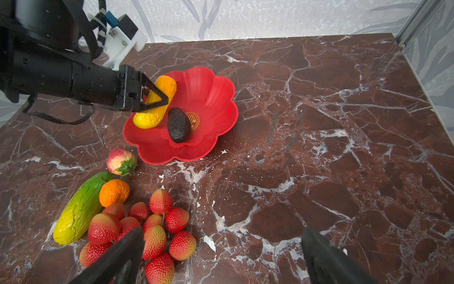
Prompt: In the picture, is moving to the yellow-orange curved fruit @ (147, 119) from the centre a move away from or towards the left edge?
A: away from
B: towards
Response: B

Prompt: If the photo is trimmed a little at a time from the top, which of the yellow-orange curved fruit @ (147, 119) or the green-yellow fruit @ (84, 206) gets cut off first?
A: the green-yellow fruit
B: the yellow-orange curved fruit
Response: B

